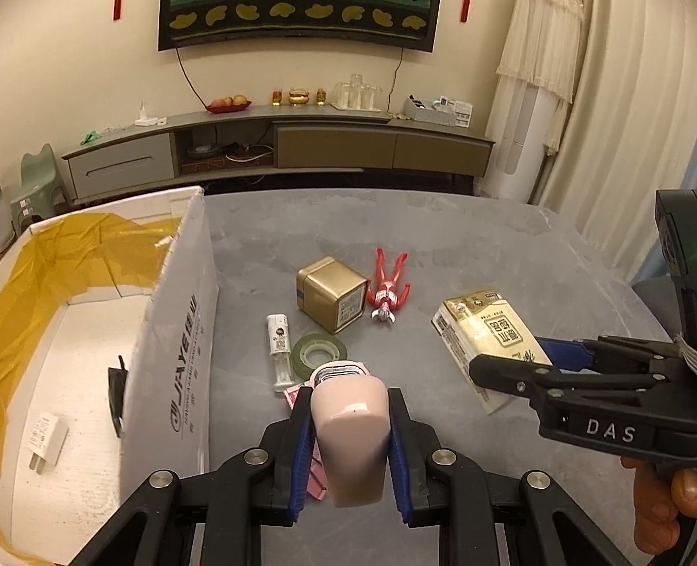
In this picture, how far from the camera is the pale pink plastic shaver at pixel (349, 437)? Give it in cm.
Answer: 8.7 centimetres
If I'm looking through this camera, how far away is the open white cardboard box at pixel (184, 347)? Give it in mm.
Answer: 181 millimetres
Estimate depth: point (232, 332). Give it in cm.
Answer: 28.7 centimetres
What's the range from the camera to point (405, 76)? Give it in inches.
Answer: 60.8 inches
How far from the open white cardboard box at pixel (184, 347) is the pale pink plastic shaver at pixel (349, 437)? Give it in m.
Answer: 0.141 metres
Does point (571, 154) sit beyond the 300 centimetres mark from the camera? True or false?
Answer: false
